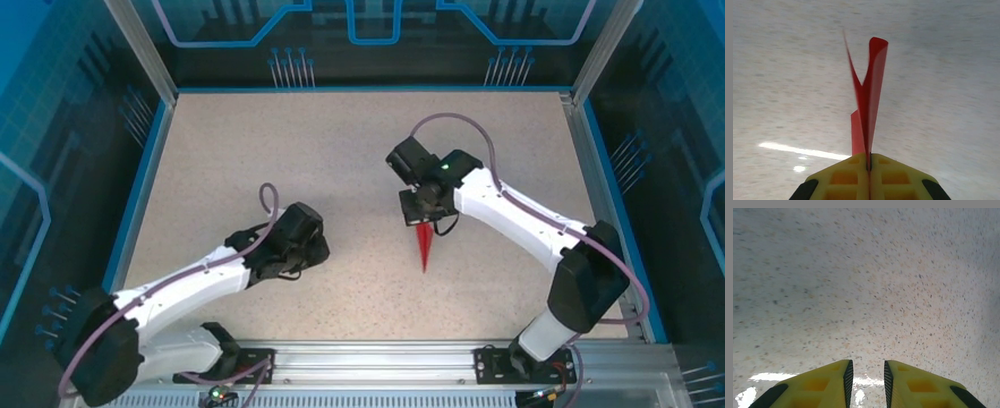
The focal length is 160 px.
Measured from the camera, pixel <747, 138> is 0.224 m away.
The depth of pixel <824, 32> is 0.212 m.
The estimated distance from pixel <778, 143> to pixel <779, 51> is 0.126 m.
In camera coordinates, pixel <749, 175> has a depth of 0.230 m.
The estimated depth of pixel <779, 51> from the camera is 0.212 m.
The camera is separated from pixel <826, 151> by 0.232 m.
